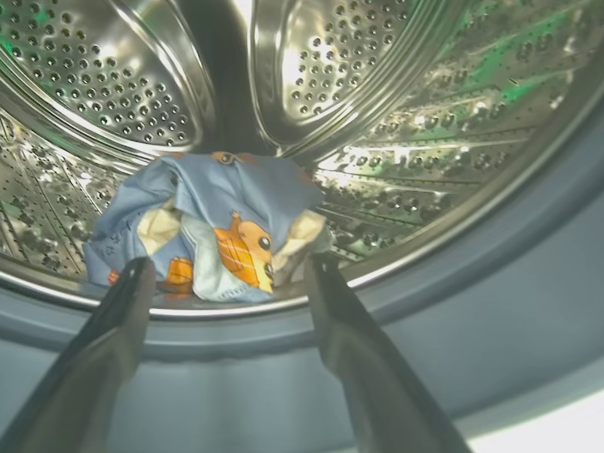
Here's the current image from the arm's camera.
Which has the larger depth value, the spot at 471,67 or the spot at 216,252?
The spot at 471,67 is the farther one.

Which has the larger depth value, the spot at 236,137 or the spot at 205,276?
The spot at 236,137 is the farther one.

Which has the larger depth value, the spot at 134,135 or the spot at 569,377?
The spot at 134,135 is the farther one.

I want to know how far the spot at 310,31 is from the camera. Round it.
It's 15 in away.

